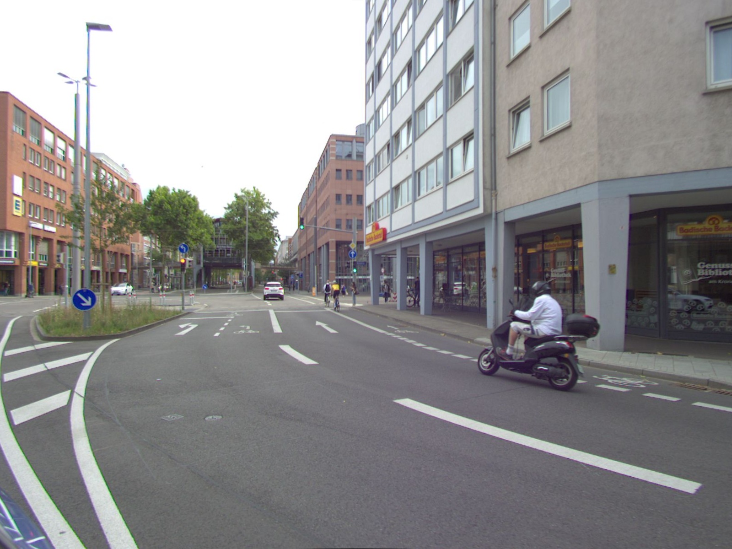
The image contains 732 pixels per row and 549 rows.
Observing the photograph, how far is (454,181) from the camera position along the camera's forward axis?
16943mm

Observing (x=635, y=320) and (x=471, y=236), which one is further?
(x=471, y=236)

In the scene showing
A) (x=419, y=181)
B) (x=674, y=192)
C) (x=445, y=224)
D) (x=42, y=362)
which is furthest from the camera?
(x=419, y=181)

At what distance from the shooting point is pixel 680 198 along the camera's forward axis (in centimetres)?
1101

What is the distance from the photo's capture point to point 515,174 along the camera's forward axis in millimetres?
13654

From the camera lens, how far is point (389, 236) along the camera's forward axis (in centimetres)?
2573

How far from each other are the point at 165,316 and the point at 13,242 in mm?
45551

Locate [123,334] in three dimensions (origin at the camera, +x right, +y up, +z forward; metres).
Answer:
(-7.00, -1.67, 13.08)

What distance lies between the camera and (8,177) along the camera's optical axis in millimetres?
50205

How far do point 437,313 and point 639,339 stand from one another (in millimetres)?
17884

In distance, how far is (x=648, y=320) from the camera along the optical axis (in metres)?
6.07

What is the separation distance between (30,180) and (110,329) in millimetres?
55199

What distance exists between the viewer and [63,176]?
210ft

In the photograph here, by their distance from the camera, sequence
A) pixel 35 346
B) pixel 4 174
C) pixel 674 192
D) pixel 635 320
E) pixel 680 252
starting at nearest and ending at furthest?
pixel 635 320
pixel 674 192
pixel 35 346
pixel 680 252
pixel 4 174

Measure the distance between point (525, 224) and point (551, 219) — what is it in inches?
47.0

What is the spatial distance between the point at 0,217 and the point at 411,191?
51071mm

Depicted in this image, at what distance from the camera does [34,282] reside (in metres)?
57.6

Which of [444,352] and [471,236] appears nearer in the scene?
[444,352]

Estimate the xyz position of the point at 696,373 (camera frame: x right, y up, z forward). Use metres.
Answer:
(5.73, -1.66, 7.98)

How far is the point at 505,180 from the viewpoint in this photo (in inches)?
562

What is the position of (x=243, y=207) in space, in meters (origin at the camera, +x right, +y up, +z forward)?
(-21.41, 11.33, 79.59)

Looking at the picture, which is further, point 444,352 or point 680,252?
point 680,252

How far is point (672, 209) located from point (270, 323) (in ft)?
46.2
